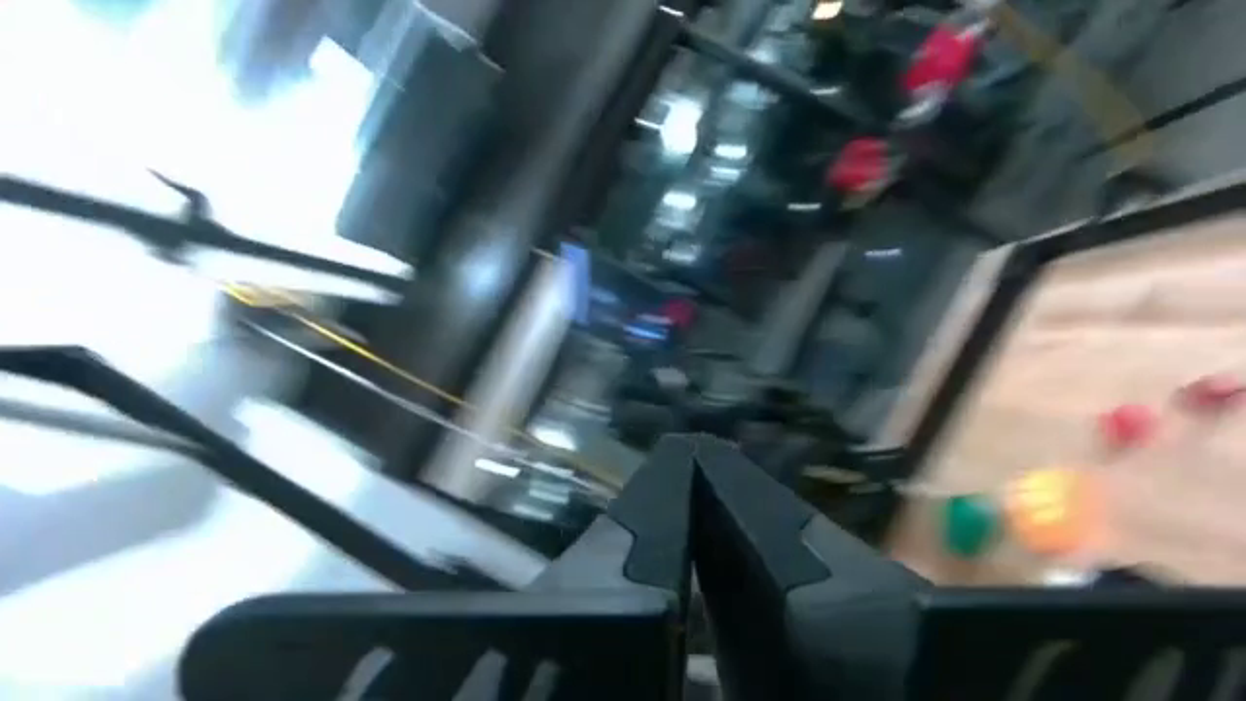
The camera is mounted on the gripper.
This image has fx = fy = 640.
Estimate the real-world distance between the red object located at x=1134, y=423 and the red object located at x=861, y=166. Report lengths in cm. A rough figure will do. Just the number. 222
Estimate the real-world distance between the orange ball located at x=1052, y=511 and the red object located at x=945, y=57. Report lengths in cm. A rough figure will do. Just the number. 212
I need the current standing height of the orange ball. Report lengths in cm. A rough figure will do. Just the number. 3
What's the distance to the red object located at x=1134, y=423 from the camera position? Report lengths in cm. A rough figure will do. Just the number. 46
